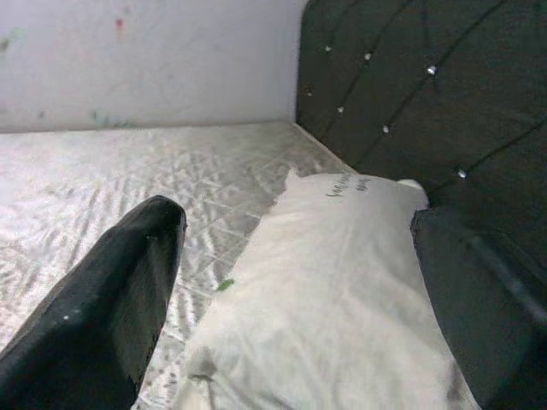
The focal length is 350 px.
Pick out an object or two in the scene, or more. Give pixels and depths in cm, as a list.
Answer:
- pillow (332, 290): 43.0 cm

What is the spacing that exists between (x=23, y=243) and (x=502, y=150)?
971 millimetres

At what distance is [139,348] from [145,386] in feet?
1.57

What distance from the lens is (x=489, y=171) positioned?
0.67 meters

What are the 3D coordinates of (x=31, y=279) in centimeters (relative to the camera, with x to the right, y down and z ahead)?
(-44.5, 14.1, 64.1)

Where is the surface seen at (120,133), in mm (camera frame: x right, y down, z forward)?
(-591, -271, 1351)

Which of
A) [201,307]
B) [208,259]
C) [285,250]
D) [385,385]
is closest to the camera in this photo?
[385,385]

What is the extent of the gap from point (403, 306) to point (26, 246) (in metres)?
0.74

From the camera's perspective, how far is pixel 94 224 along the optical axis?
80.4 cm

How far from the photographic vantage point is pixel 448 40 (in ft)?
2.40

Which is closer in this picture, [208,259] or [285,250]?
[285,250]

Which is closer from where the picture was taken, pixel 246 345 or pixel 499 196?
pixel 246 345

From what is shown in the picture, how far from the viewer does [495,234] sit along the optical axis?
0.08 metres

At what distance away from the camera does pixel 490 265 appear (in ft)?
0.23

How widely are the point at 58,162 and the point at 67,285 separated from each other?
1.23 m

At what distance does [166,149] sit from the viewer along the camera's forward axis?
122.9 centimetres

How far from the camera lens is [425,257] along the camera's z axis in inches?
3.94

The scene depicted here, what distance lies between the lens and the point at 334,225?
538 millimetres
